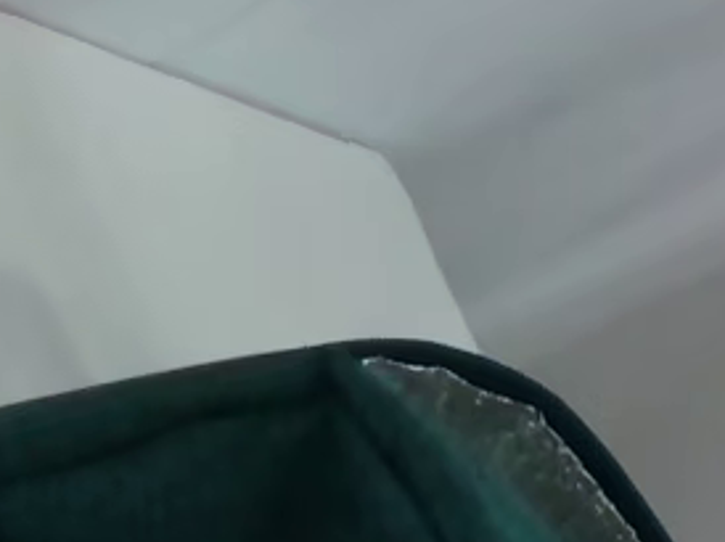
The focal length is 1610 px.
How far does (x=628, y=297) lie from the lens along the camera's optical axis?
1609 millimetres

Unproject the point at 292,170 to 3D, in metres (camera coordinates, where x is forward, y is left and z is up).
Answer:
(0.778, 0.033, 0.048)

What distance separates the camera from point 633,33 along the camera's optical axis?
0.90 m

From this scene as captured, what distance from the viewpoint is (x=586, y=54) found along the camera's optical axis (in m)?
0.90

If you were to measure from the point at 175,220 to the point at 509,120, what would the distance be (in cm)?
35.5

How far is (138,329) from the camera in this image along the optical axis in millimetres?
575

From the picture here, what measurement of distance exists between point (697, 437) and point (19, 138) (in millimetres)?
1229

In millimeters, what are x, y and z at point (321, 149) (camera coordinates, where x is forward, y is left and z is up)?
(830, 21, 62)

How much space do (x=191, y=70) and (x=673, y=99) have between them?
42.8 centimetres

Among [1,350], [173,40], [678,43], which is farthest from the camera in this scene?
[678,43]

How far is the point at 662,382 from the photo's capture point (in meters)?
1.69

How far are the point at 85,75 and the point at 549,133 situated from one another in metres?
0.44

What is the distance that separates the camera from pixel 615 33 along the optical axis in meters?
0.89

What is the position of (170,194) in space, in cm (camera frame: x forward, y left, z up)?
(64.8, 7.7, 3.1)

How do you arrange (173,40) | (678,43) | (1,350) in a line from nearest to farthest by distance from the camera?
(1,350)
(173,40)
(678,43)

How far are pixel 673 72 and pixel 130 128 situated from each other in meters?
0.45

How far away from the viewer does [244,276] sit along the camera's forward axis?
0.68m

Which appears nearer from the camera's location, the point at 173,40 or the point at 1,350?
the point at 1,350

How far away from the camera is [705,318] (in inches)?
66.16

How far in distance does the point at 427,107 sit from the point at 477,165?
0.478ft

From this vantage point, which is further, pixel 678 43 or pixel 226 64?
pixel 678 43

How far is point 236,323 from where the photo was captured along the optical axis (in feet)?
2.12
